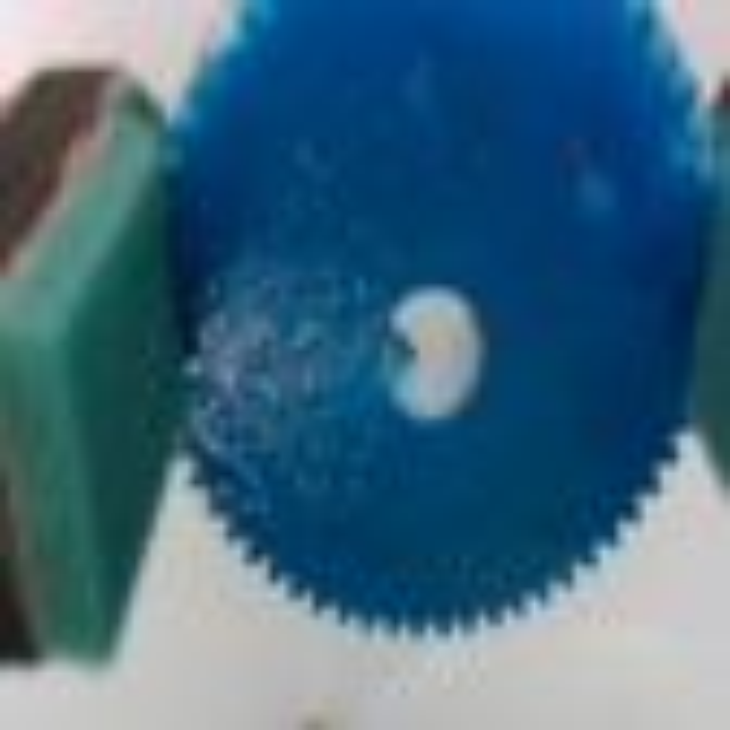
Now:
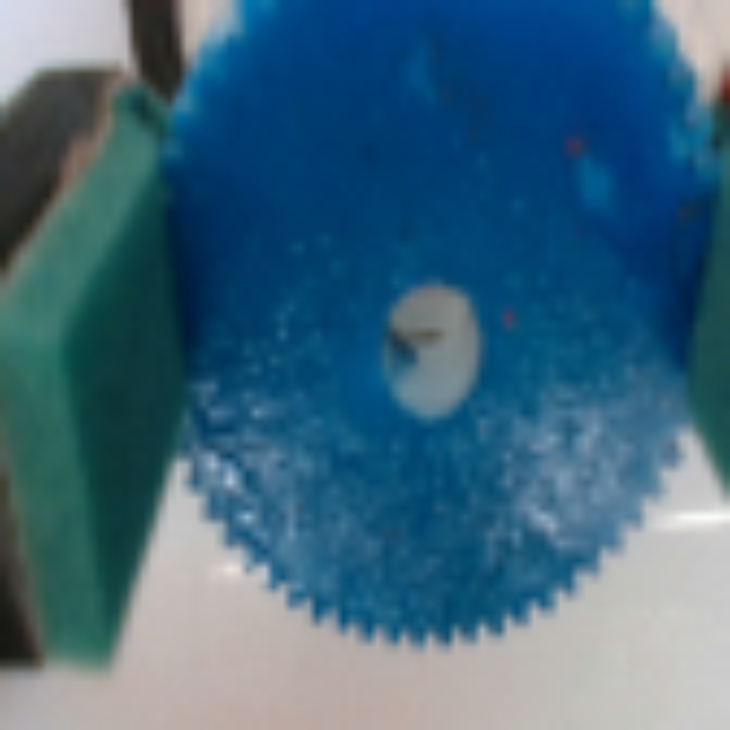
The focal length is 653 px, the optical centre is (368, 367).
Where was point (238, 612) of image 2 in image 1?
out of view
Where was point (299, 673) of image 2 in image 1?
out of view
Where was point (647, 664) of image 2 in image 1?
out of view
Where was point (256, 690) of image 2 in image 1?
out of view
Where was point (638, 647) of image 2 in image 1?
out of view
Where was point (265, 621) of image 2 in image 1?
out of view
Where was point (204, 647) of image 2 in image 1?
out of view
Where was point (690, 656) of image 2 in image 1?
out of view
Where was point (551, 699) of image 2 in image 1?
out of view
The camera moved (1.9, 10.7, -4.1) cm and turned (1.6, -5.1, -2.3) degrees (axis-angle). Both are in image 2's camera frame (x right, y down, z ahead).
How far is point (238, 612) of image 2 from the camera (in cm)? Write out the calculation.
Same point in image 1: out of view, so can't triangulate
Depth by eye ≈ 37.8 cm
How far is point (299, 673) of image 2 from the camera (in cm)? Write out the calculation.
Same point in image 1: out of view, so can't triangulate
Depth by eye ≈ 37.1 cm
